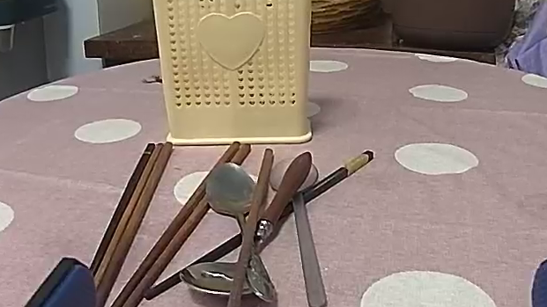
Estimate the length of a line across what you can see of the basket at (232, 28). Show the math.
Real size ≈ 13.1 cm
Opposite edges: (159, 54), (308, 53)
Size in the image = √((308 − 159)² + (54 − 53)²) = 149 px
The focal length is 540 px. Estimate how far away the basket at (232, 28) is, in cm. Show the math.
Distance = focal length × real size ÷ size in the image = 540 × 13.1 ÷ 149 = 47.5 cm
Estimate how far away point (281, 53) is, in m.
0.466
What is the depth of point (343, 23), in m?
1.020
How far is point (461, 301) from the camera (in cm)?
26.7
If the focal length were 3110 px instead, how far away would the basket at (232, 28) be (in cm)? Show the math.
Distance = focal length × real size ÷ size in the image = 3110 × 13.1 ÷ 149 = 273.4 cm
